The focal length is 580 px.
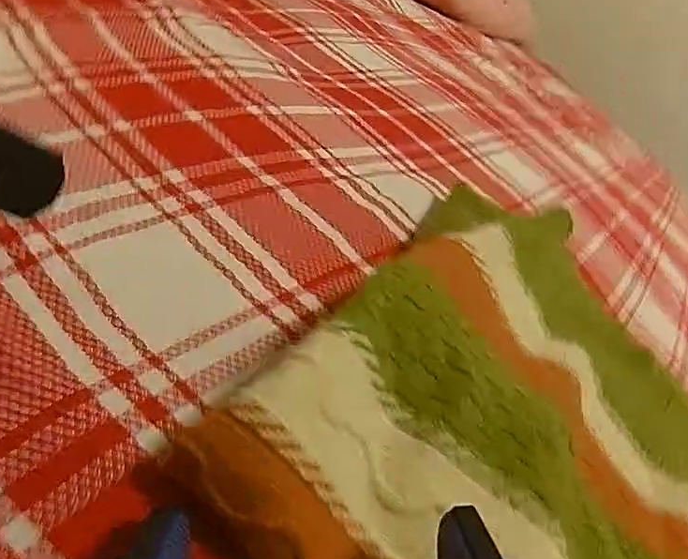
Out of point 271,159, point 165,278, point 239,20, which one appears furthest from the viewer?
point 239,20

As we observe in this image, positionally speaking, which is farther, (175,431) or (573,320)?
(573,320)

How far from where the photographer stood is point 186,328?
14.5 centimetres

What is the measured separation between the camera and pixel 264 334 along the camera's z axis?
15.7cm

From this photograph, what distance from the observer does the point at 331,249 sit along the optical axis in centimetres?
20.3

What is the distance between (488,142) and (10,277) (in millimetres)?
352

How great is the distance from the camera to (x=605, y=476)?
0.174m

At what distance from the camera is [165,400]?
0.126m

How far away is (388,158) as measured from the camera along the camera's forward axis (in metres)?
0.291

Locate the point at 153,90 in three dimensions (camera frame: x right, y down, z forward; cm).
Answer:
(-8.1, -8.5, 23.0)

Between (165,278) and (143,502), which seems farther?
(165,278)

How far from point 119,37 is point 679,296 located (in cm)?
43.6

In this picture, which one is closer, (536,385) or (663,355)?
(536,385)

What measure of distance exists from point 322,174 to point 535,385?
12.3cm

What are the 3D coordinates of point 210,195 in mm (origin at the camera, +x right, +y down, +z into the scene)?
(-46, -30, 193)

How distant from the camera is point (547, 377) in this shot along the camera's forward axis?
0.191m

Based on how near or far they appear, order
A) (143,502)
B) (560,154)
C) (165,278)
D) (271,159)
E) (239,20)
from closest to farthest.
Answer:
(143,502) < (165,278) < (271,159) < (239,20) < (560,154)

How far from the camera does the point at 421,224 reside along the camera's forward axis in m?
0.249

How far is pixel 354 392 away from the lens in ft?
0.443

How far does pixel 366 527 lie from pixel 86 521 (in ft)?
0.190

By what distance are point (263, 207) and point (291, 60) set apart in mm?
175

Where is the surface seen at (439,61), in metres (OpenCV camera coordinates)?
(0.097, -0.224, 0.546)

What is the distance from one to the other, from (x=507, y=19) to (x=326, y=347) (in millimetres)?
940
